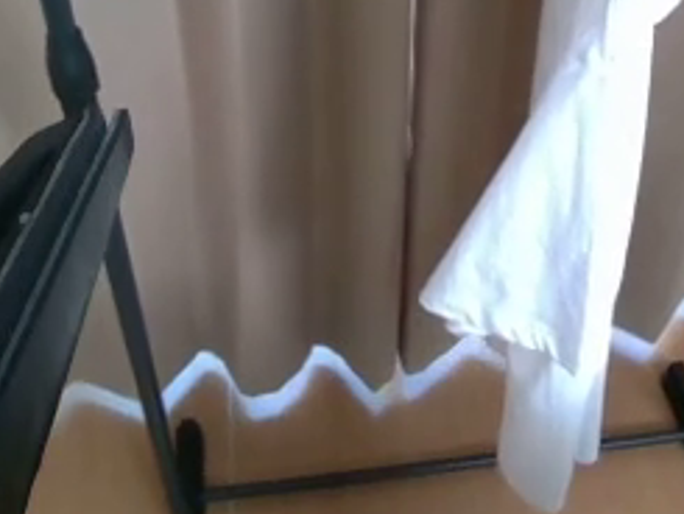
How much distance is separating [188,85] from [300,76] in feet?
0.418

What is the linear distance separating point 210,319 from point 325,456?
265 millimetres

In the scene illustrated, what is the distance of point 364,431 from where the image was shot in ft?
4.619

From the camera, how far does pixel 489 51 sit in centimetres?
106.8

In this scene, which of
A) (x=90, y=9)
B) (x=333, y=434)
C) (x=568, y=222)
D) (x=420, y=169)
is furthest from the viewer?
(x=333, y=434)

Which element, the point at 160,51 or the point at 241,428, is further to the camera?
the point at 241,428

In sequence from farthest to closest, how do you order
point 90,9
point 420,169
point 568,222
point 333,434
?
point 333,434, point 420,169, point 90,9, point 568,222

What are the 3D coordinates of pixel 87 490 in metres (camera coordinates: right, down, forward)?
(-0.362, 0.331, 1.358)

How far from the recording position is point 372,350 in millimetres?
1390

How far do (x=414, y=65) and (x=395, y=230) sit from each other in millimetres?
253

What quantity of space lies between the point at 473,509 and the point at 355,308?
328 millimetres

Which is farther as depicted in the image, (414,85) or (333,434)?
(333,434)

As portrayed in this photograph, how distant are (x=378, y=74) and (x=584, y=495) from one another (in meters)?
0.697

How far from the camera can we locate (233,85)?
1004 millimetres

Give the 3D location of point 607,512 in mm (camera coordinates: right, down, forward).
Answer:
(377, 360, 1308)

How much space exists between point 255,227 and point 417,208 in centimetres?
20.9

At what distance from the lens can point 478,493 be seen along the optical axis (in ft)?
4.376

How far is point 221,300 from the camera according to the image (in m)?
1.290

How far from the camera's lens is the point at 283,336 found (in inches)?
53.41

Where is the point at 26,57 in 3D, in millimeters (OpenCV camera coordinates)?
(-335, -213, 969)

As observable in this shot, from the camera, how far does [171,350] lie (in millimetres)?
1395

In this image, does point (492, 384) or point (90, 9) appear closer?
point (90, 9)

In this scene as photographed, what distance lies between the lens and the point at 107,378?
1425 mm
